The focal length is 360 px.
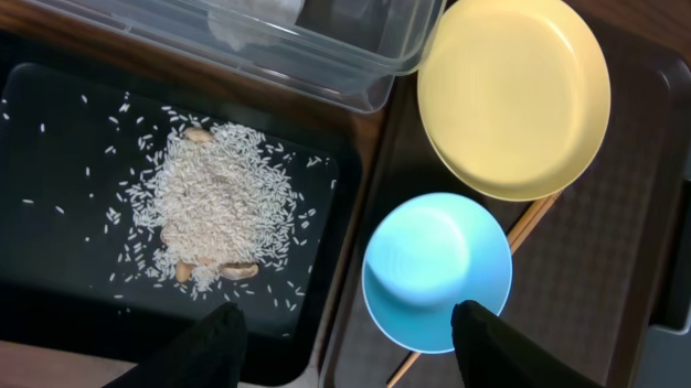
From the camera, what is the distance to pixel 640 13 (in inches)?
13.70

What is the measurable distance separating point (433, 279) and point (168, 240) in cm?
21.9

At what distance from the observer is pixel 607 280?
34.7 cm

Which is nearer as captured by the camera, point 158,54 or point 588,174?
point 158,54

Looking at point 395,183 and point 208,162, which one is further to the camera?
point 395,183

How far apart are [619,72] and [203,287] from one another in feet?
1.408

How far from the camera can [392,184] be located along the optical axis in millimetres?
305

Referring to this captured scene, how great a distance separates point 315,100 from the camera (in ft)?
0.963

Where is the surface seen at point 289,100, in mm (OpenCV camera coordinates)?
(-45, -75, 290)

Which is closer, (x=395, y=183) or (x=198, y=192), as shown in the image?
(x=198, y=192)

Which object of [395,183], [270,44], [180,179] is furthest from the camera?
[395,183]

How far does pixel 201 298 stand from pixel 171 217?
0.220 feet

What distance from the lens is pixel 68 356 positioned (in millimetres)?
265

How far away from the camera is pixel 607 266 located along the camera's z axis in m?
0.347

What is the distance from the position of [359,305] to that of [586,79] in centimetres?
29.6

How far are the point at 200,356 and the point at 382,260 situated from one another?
0.242 m

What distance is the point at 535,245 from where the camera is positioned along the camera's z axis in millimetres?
331

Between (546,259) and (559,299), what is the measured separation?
41 mm

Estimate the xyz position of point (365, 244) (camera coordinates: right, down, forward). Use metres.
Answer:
(0.017, 0.042, 0.302)

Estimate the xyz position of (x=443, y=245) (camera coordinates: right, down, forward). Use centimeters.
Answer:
(8.5, 4.5, 31.4)

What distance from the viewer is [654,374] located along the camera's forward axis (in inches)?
13.57

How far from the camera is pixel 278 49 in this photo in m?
0.253

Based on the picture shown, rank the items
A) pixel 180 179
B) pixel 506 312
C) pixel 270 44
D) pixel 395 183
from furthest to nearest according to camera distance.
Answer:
1. pixel 506 312
2. pixel 395 183
3. pixel 180 179
4. pixel 270 44
